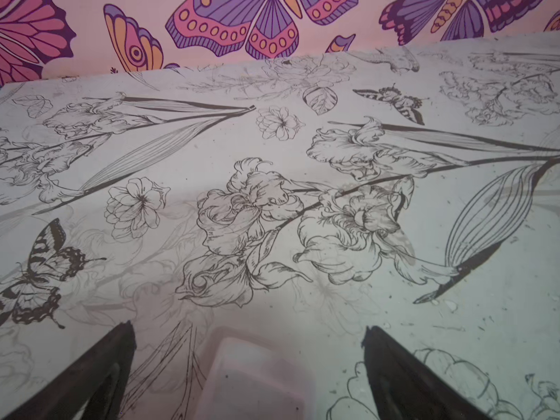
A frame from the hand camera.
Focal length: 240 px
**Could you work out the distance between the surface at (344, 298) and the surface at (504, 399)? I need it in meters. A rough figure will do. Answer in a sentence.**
The surface at (344, 298) and the surface at (504, 399) sit about 0.09 m from each other.

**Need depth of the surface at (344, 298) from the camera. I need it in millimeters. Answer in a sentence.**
Along the camera's viewing axis, the surface at (344, 298) is 167 mm out.

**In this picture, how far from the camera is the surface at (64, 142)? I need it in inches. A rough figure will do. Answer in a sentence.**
The z-distance from the camera to the surface at (64, 142) is 9 in.

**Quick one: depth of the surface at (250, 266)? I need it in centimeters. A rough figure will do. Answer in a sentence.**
The depth of the surface at (250, 266) is 17 cm.

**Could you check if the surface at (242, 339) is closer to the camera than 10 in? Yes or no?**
yes

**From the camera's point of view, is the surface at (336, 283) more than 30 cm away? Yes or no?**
no

